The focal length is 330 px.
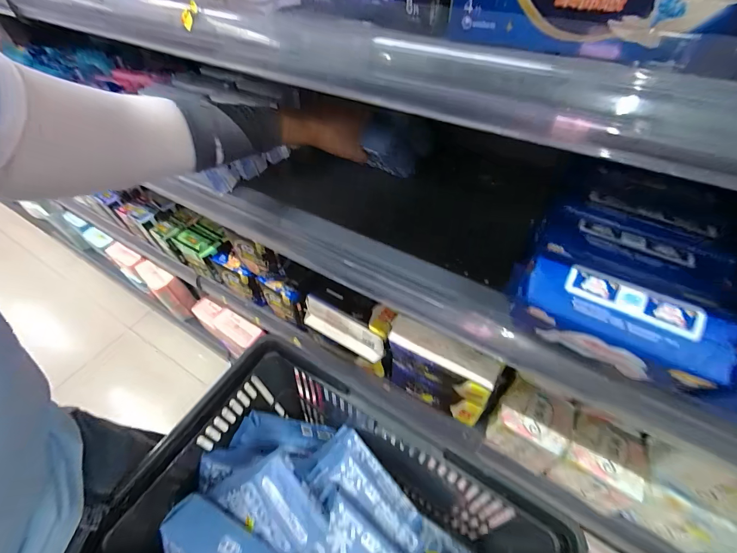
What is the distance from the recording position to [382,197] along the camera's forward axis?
0.596 m

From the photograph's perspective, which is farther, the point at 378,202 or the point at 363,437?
the point at 378,202

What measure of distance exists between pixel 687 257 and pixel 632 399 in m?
0.136

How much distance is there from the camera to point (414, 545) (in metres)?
0.404

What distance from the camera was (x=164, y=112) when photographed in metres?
0.322

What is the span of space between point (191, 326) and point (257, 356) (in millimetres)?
755

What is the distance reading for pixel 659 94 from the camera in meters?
0.165

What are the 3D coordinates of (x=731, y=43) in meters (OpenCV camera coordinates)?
(0.160, -0.103, 0.145)

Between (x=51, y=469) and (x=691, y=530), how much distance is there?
741 millimetres

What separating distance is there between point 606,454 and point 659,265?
1.115 ft

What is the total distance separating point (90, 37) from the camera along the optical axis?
59.2cm

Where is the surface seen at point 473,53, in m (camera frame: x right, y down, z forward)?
(0.064, -0.136, 0.200)

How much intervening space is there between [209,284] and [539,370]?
29.68 inches

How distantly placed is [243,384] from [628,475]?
56.0 cm

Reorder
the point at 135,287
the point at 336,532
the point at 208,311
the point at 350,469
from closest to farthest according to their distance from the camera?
the point at 336,532, the point at 350,469, the point at 208,311, the point at 135,287

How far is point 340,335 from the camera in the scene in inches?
24.20

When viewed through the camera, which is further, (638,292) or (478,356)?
(478,356)

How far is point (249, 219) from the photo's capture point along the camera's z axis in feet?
1.586

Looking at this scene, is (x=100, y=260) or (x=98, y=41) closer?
(x=98, y=41)

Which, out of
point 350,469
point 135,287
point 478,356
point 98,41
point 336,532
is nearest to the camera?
point 336,532

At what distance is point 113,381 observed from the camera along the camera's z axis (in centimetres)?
138.9

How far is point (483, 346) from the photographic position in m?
0.365

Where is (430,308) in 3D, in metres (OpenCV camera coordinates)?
(0.072, 0.037, 0.379)
